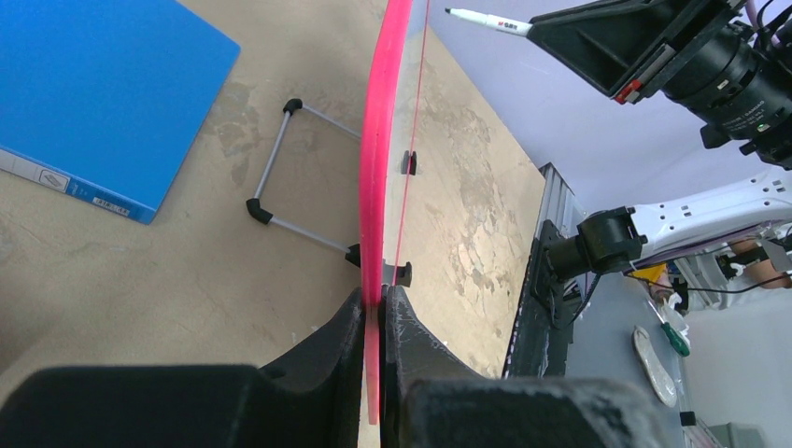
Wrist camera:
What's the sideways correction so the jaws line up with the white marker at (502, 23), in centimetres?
right by 8.5 cm
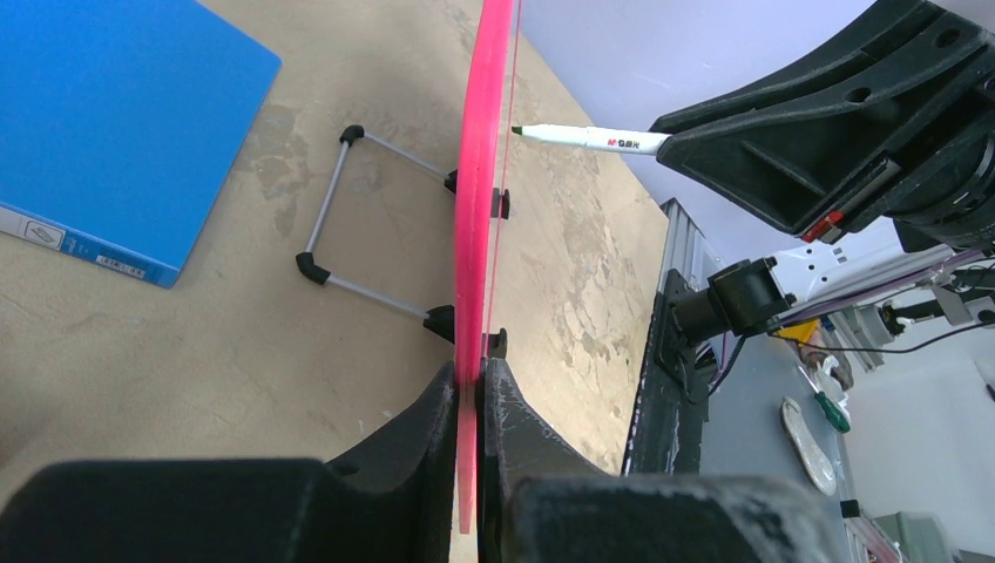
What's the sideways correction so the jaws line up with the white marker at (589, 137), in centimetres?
right by 4.6 cm
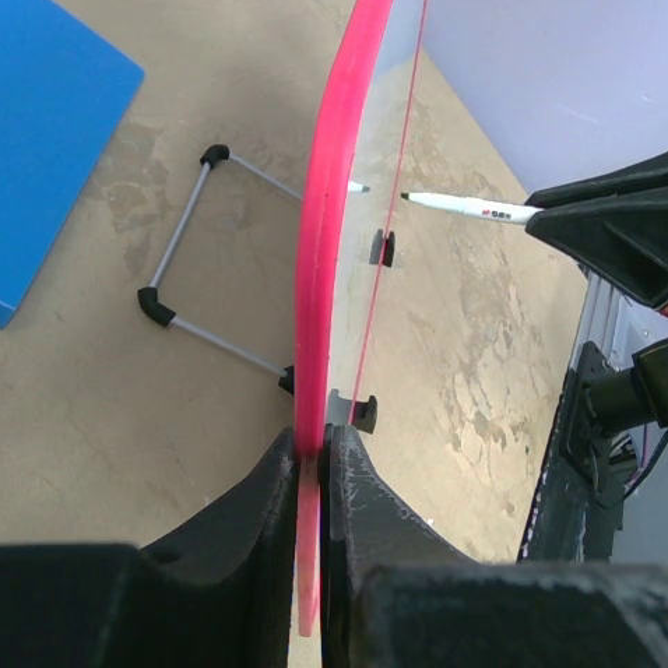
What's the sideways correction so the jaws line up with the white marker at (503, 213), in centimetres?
right by 8.6 cm
